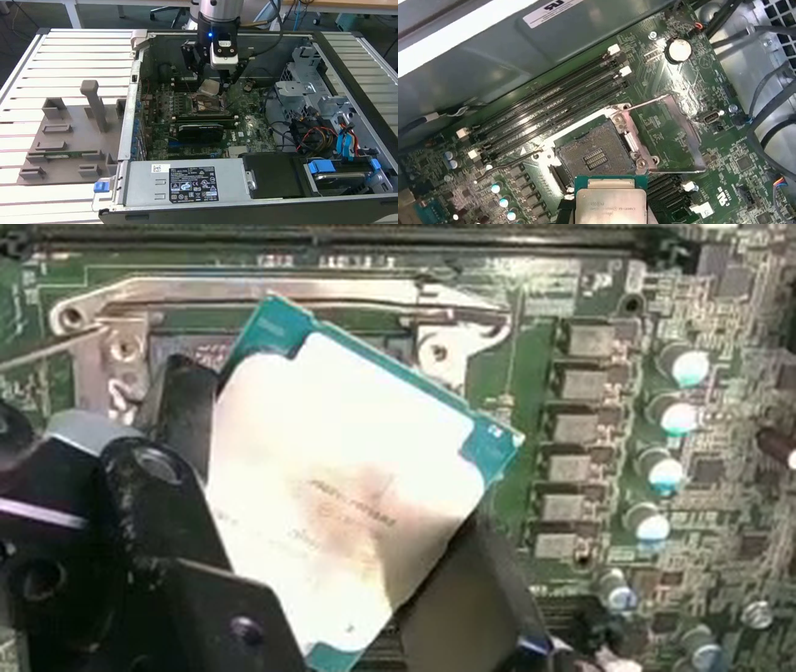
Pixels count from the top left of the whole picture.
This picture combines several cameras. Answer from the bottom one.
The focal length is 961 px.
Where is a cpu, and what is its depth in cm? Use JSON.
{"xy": [340, 496], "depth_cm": 14.5}
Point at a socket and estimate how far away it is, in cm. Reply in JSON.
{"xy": [127, 341], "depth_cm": 21.5}
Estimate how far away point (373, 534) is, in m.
0.148
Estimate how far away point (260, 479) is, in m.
0.143
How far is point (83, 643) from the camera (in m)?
0.110
